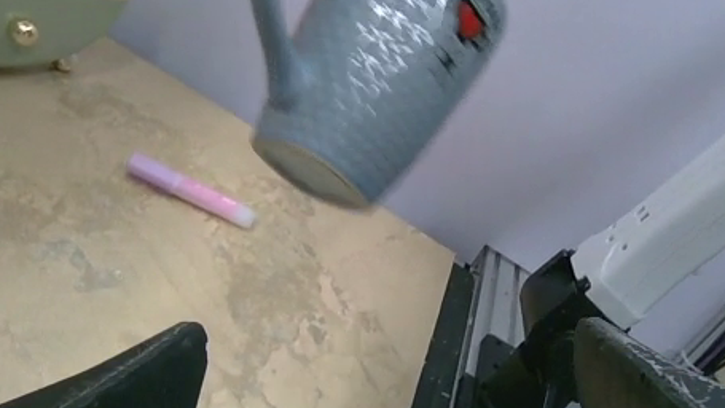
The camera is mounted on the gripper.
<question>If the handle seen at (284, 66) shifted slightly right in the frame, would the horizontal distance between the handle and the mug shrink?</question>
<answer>yes</answer>
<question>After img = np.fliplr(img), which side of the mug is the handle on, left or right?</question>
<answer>right</answer>
